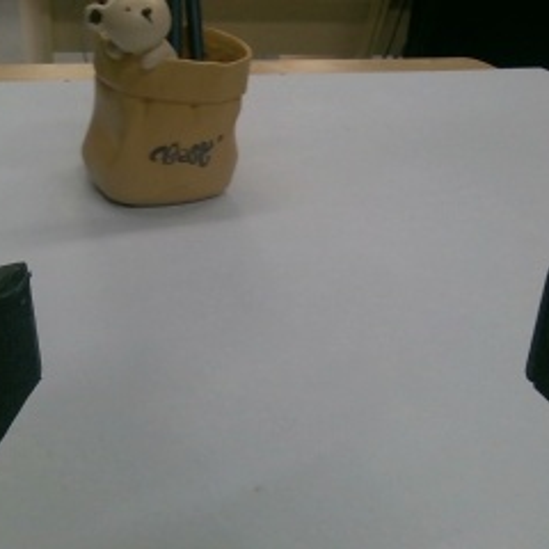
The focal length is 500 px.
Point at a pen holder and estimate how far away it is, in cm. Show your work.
Position in the image: (158, 142)
Endpoints: (153, 205), (172, 60)
Size in pixels = √((172 − 153)² + (205 − 60)²) = 146 px
Real size ≈ 7.2 cm
Depth = focal length × real size / size in pixels = 500 × 7.2 / 146 = 24.7 cm
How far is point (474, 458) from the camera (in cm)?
17.4
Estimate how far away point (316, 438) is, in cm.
17.1
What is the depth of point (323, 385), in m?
0.190
